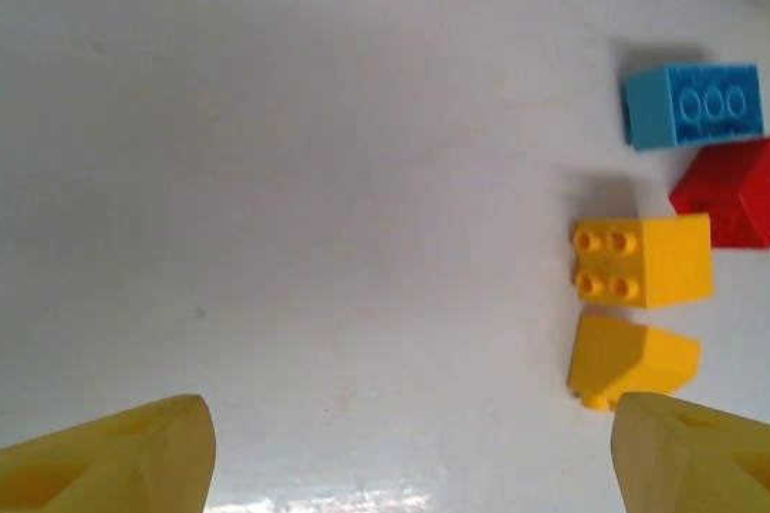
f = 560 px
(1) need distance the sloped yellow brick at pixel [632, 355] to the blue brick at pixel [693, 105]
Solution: Approx. 105 millimetres.
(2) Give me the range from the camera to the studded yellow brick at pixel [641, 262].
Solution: Approx. 192 millimetres.
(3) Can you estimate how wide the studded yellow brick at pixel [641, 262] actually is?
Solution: Approx. 30 millimetres.
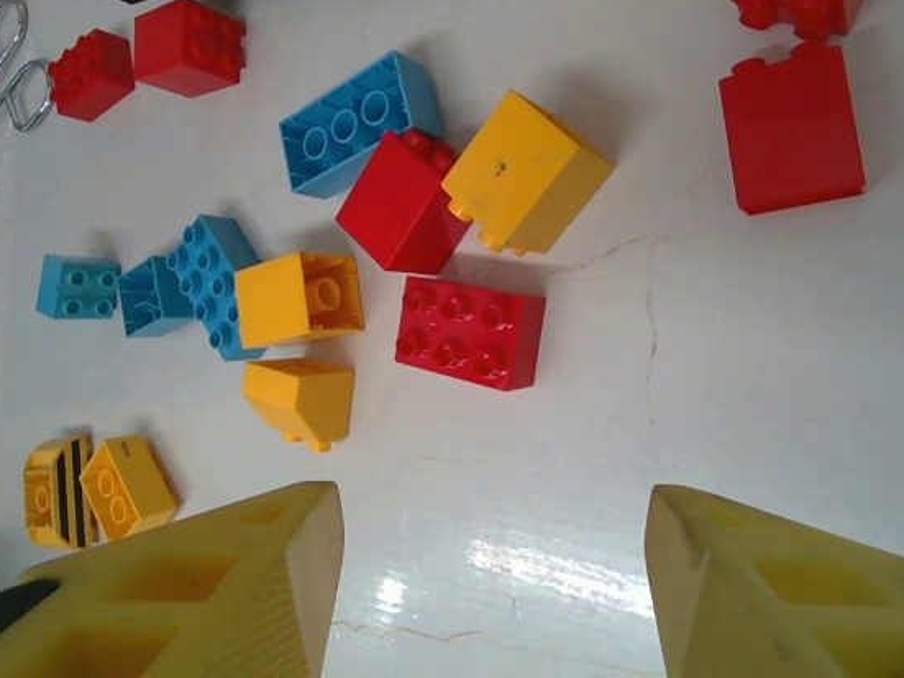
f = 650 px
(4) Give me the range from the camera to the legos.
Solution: Approx. 217 millimetres.
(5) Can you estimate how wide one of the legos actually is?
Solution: Approx. 32 millimetres.
